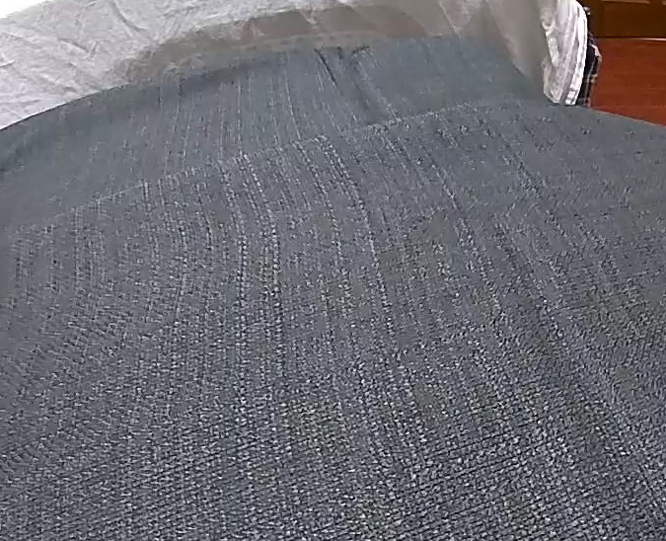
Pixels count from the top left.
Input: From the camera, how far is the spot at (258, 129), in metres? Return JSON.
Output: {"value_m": 0.306}
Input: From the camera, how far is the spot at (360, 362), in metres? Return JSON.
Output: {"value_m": 0.156}
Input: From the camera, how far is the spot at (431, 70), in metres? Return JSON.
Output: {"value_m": 0.353}
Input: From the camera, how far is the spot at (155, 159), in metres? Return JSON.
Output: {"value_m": 0.297}
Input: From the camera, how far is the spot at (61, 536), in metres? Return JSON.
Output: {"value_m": 0.129}
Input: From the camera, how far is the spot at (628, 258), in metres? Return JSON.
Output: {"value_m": 0.175}
